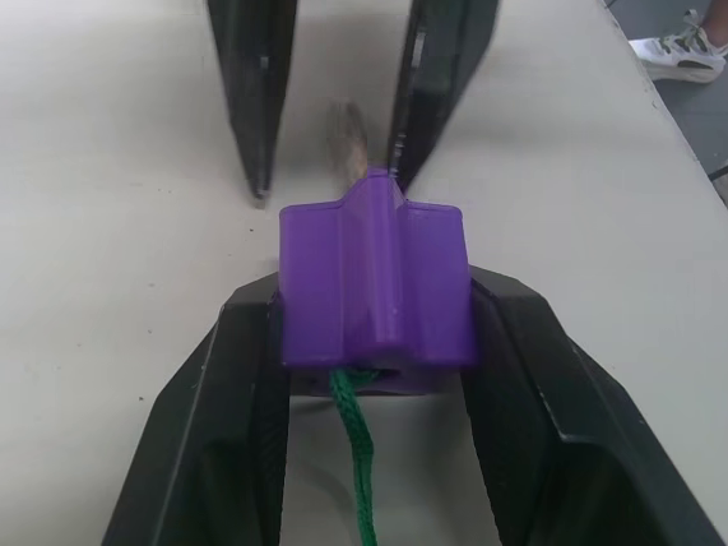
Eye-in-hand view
For the purple block at pixel (372, 272), the width is 0.031 meters.
From the viewpoint of this photo, the purple block at pixel (372, 272) is 0.074 meters away.
